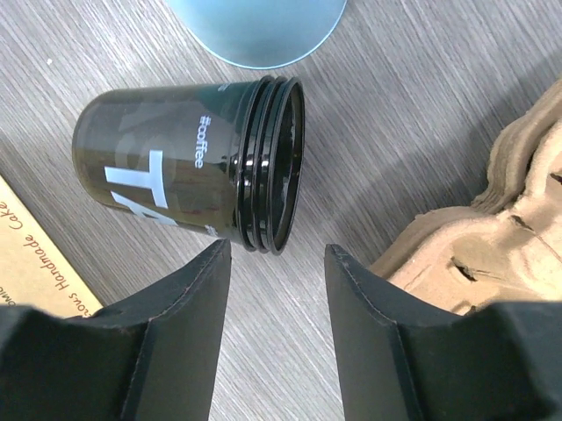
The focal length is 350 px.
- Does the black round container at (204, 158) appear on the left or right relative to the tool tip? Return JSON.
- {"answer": "left"}
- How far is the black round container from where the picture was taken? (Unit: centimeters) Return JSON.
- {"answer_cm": 14.1}
